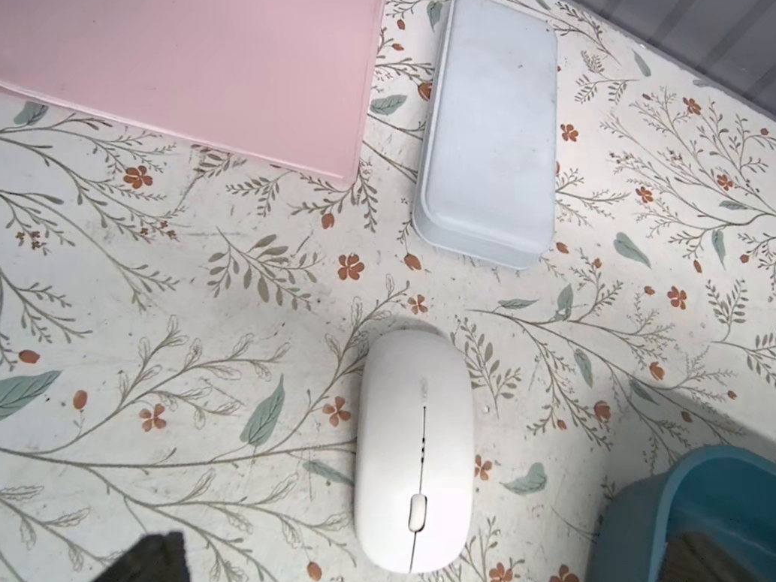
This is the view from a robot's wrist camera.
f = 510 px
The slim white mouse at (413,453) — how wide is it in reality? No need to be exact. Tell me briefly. The slim white mouse at (413,453): about 6 cm.
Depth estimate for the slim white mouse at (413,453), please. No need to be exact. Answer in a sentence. The slim white mouse at (413,453) sits about 24 cm away.
